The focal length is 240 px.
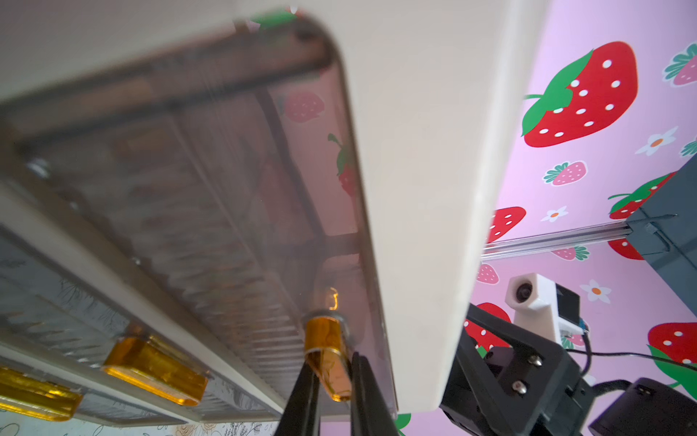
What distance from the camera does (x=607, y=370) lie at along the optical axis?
1.769 ft

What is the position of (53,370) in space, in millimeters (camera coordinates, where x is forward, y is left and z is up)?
(121, 142, -67)

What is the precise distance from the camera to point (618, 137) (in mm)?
493

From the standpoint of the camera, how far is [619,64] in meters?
0.389

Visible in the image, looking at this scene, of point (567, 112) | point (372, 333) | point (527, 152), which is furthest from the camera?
point (527, 152)

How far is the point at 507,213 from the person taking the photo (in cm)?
63.8

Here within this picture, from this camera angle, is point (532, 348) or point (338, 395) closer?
point (338, 395)

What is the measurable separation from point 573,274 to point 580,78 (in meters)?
0.510

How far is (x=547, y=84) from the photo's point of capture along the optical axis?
1.301 ft

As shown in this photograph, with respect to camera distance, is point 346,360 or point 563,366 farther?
point 563,366

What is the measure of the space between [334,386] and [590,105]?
2.054 feet

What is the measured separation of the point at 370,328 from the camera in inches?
3.77

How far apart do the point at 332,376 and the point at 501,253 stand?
2.612 ft

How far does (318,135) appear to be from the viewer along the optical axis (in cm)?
4.9

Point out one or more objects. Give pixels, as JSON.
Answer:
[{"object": "top smoky drawer", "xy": [226, 226]}]

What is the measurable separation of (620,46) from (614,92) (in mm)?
80

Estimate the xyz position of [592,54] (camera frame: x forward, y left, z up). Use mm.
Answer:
(371, -384, 245)

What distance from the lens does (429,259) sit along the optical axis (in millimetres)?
61
